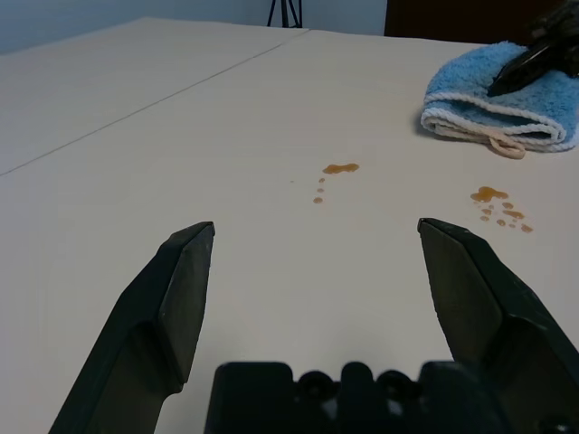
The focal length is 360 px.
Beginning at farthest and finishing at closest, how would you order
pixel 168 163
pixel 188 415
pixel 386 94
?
pixel 386 94
pixel 168 163
pixel 188 415

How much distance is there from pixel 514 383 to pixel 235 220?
0.784ft

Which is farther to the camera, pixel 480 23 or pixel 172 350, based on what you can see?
pixel 480 23

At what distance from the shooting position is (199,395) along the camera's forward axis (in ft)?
0.590

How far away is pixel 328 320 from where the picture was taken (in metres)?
0.214

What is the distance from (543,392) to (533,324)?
0.013 m

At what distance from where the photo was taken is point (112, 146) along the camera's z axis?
406 mm

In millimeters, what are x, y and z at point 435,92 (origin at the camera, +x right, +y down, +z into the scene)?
(158, -136, 387)

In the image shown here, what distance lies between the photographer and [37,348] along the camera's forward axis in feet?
0.667

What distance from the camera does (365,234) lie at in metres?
0.275

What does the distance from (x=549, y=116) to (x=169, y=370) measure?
0.399m

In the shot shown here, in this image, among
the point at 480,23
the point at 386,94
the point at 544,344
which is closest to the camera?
the point at 544,344

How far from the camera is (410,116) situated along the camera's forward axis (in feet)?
1.463

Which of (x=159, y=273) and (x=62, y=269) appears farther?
(x=62, y=269)

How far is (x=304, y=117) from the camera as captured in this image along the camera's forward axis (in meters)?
0.455

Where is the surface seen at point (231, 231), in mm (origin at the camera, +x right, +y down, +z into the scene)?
(-46, 11, 281)

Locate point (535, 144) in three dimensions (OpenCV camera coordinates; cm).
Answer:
(24.7, -7.5, 35.8)

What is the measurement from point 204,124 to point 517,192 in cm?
34.7

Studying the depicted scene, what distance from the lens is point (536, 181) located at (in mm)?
324

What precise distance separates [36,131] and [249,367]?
1.661 ft

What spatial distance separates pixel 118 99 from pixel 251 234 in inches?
15.01

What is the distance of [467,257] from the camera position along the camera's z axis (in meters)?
0.092
